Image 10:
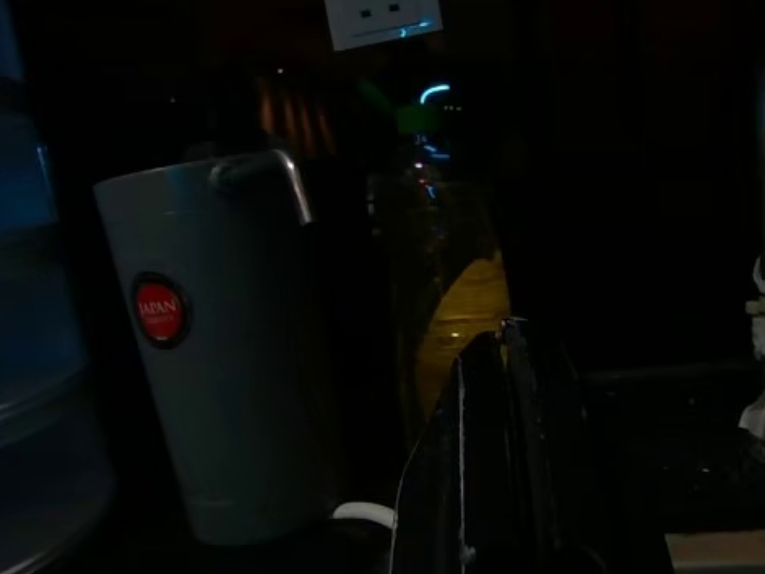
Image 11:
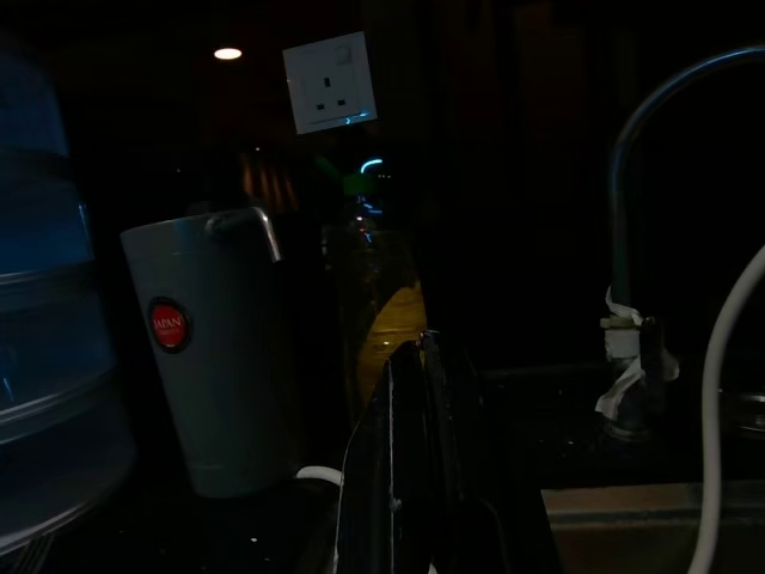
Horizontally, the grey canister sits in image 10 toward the left.
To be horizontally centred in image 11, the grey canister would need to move right.
